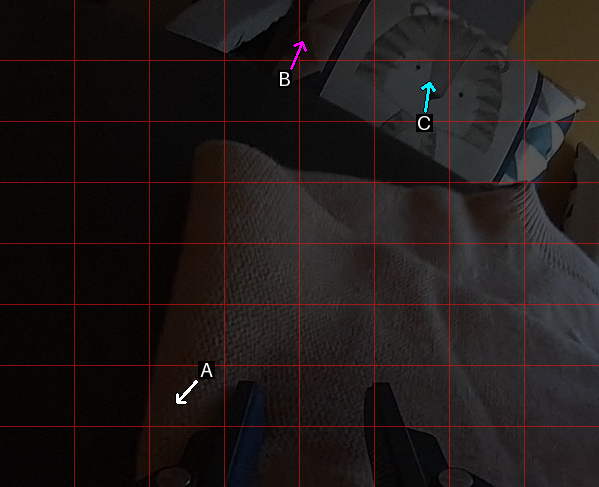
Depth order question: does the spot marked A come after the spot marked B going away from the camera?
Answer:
no
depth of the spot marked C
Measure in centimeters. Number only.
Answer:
64.2
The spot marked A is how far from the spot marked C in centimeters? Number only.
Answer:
65.5
